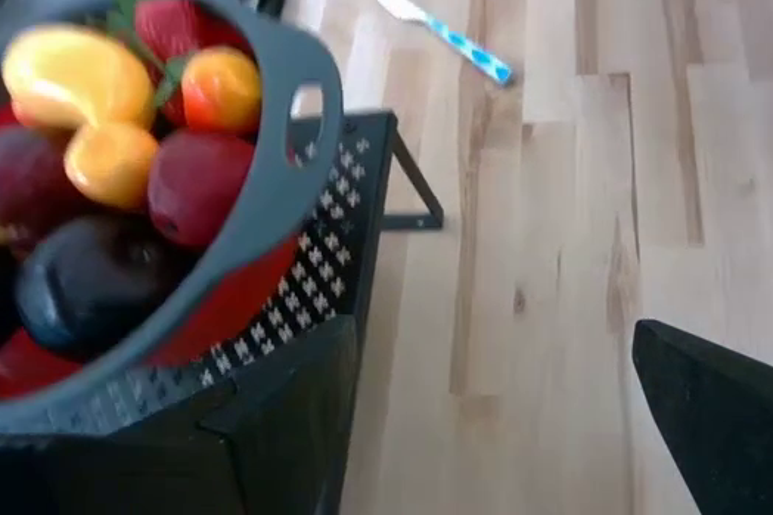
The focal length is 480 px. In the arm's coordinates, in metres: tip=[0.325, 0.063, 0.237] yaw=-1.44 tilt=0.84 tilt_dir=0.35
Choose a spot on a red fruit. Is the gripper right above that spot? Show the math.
Red fruit: pixel (30, 198)
Going straight down, the gripper lands at: (554, 436)
Offset right in the picture ≈ -0.179 m
Offset up in the picture ≈ 0.068 m
Picture right, in the arm's axes = (cos(yaw), sin(yaw)) = (cos(-1.44), sin(-1.44)) = (0.130, -0.991)
Picture up, in the arm's axes = (-sin(yaw), cos(yaw)) = (0.991, 0.130)
Move = offset right × picture right + offset up × picture up = -0.179 × (0.130, -0.991) + 0.068 × (0.991, 0.130) = (0.044, 0.186) m
Goal = tip + move = (0.325, 0.063) + (0.044, 0.186) = (0.369, 0.249) m
Distance to move = √(0.044² + 0.186²) = 0.191 m
Lined up (within 0.02 m)? 0.191 ≥ 0.02, so no
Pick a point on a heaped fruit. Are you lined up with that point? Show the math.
Heaped fruit: pixel (204, 160)
Going straight down, the gripper lands at: (554, 436)
Offset right in the picture ≈ -0.101 m
Offset up in the picture ≈ 0.073 m
Picture right, in the arm's axes = (cos(yaw), sin(yaw)) = (cos(-1.44), sin(-1.44)) = (0.130, -0.991)
Picture up, in the arm's axes = (-sin(yaw), cos(yaw)) = (0.991, 0.130)
Move = offset right × picture right + offset up × picture up = -0.101 × (0.130, -0.991) + 0.073 × (0.991, 0.130) = (0.059, 0.110) m
Goal = tip + move = (0.325, 0.063) + (0.059, 0.110) = (0.384, 0.173) m
Distance to move = √(0.059² + 0.110²) = 0.125 m
Lined up (within 0.02 m)? 0.125 ≥ 0.02, so no
